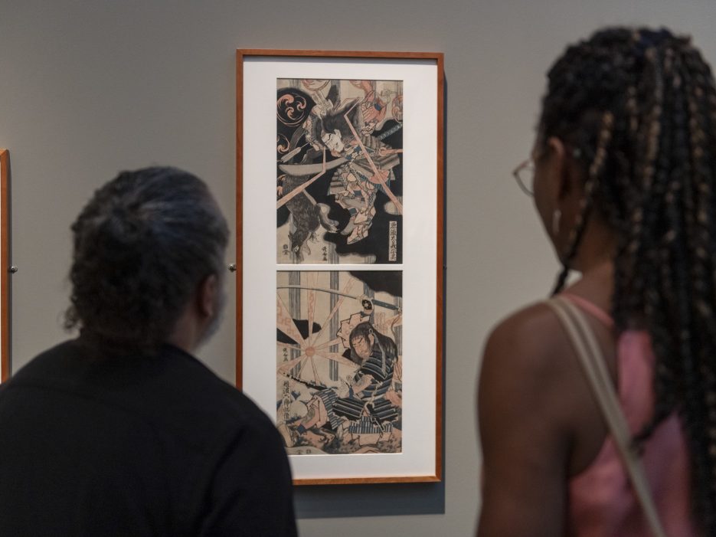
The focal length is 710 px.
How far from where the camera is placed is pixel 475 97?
1939 millimetres

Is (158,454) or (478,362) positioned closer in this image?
(158,454)

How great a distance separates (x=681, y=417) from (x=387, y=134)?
135cm

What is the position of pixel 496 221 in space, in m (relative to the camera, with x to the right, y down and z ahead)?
(0.38, -0.13, 1.96)

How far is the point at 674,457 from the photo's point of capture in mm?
649

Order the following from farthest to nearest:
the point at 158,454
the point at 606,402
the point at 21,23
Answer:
the point at 21,23 → the point at 158,454 → the point at 606,402

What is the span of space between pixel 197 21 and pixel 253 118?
0.98 ft

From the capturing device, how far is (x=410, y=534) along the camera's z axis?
6.36ft

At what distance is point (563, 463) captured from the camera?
644 mm

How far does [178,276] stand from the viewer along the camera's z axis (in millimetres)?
854

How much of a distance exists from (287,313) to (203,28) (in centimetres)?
78

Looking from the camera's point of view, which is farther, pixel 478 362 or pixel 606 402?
pixel 478 362

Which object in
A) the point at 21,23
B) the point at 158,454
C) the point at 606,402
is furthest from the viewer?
the point at 21,23

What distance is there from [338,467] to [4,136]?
1.24 m

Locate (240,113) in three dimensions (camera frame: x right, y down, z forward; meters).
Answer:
(-0.31, -0.40, 1.86)

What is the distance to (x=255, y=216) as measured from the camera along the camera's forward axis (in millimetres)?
1873

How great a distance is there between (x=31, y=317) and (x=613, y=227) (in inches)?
64.7

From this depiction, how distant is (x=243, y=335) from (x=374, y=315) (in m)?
0.35

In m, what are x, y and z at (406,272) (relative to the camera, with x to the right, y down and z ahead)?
(0.13, 0.01, 1.90)

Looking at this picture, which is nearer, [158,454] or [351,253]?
[158,454]

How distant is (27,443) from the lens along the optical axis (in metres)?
0.83

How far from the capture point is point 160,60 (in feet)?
6.17

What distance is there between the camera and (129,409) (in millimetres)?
821
